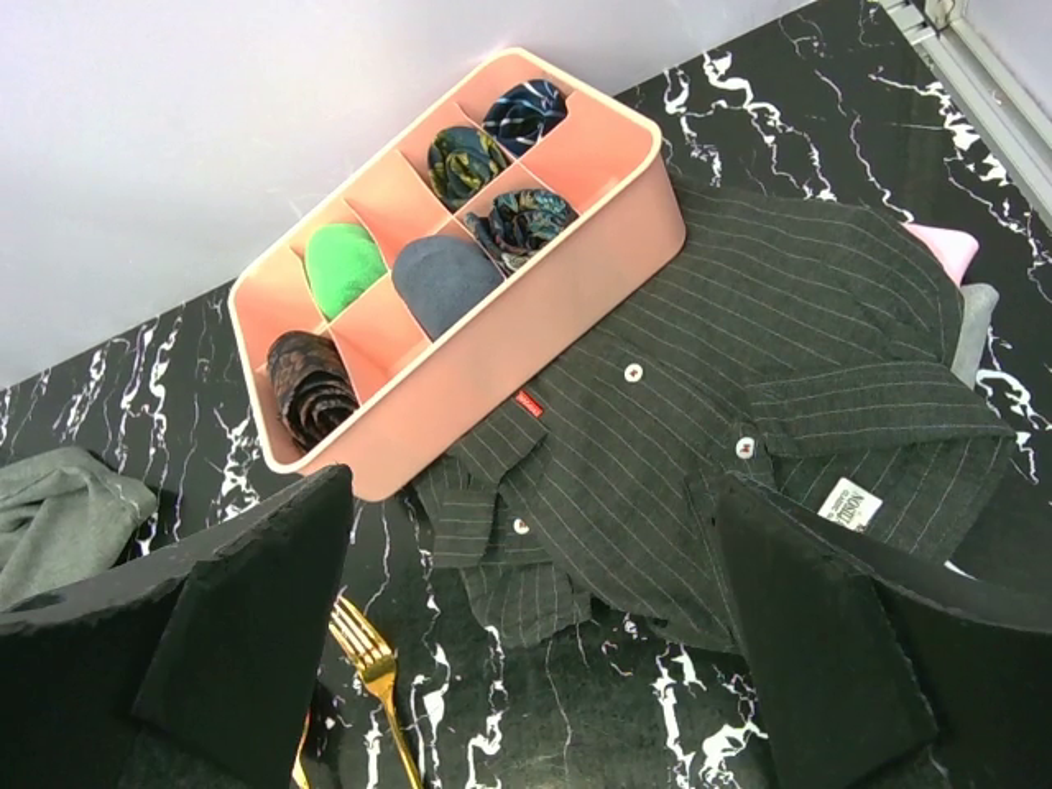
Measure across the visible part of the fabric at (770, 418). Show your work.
True size ≈ 24.8 cm
Edges: (607, 602), (921, 249)
Size in the image = sqrt((921 - 607)^2 + (602 - 249)^2) = 472 px
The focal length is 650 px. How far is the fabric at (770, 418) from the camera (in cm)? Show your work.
Depth = focal length * true size / size in the image = 650 * 24.8 / 472 = 34.2 cm
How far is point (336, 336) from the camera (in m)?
0.45
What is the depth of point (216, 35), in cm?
46.3
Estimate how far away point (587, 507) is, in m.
0.37
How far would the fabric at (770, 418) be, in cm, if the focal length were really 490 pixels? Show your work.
Depth = focal length * true size / size in the image = 490 * 24.8 / 472 = 25.7 cm
